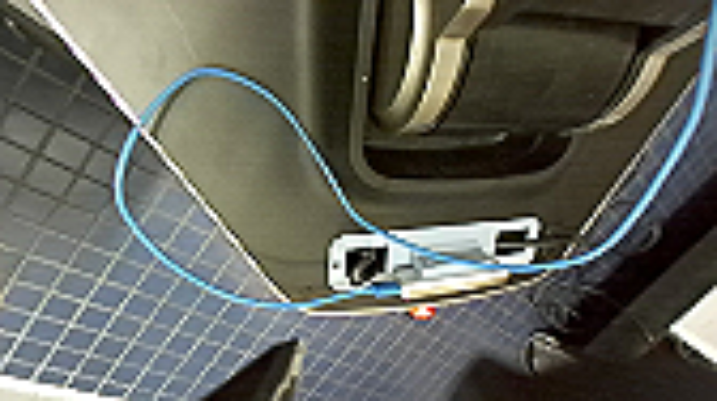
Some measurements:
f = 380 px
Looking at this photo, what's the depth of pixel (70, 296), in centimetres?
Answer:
63.5 centimetres
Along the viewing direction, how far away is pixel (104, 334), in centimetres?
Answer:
68.6 centimetres
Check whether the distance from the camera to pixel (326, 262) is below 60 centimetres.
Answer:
yes
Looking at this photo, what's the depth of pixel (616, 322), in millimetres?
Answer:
952 millimetres
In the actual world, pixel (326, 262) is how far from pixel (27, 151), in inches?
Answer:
19.1 inches
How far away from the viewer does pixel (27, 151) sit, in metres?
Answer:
0.529 metres
